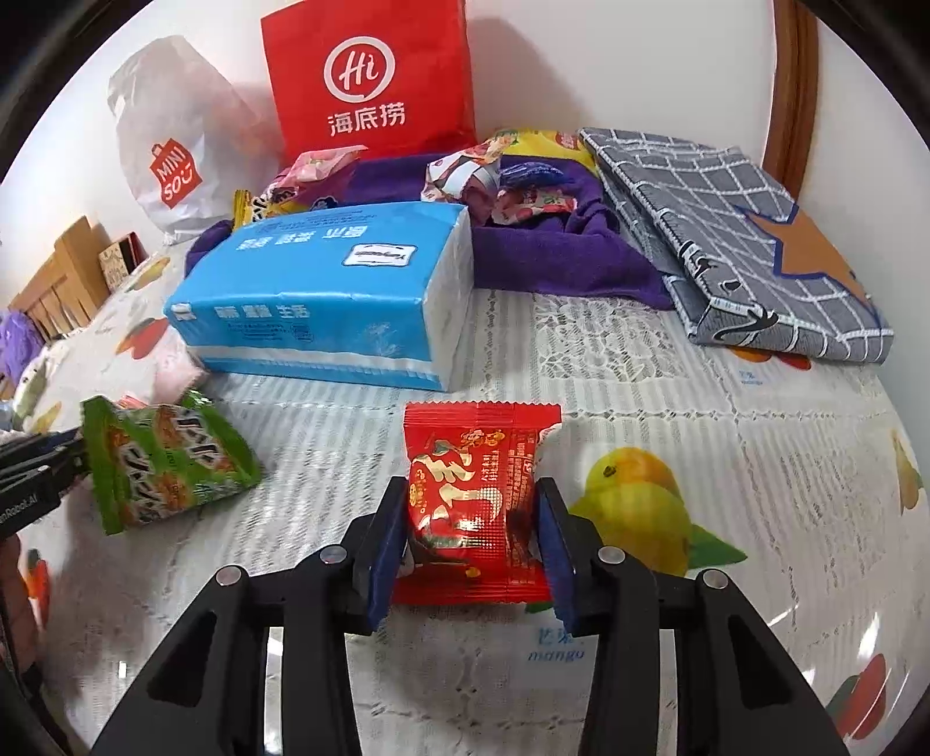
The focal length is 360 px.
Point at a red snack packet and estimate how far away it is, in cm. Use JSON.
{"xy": [471, 454], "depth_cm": 10.7}
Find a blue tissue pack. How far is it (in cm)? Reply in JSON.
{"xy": [326, 291], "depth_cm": 12.0}
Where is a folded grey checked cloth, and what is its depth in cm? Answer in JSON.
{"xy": [727, 233], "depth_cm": 22.1}
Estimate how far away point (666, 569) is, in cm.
10.3
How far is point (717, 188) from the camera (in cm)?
27.4
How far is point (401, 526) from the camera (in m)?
0.09
